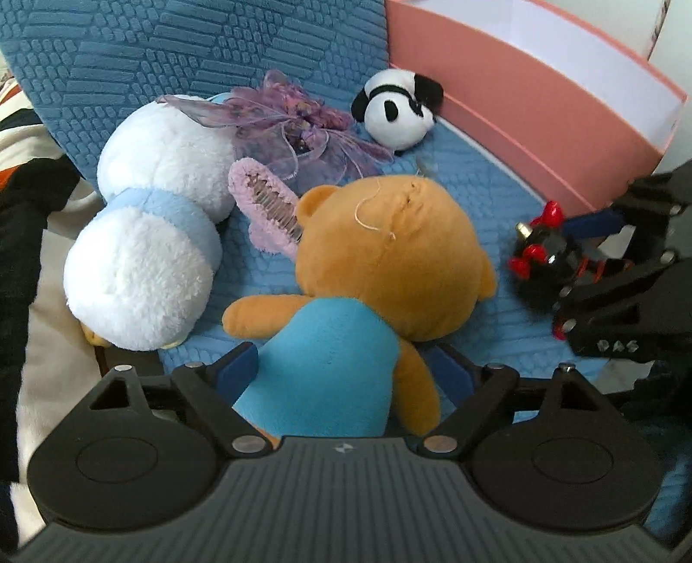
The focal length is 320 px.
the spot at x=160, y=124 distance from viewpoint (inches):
7.6
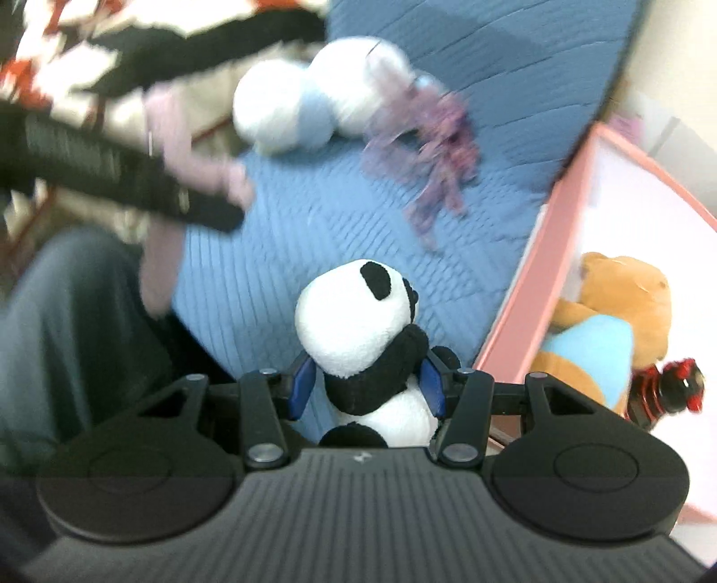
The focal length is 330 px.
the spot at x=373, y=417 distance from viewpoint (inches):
4.7
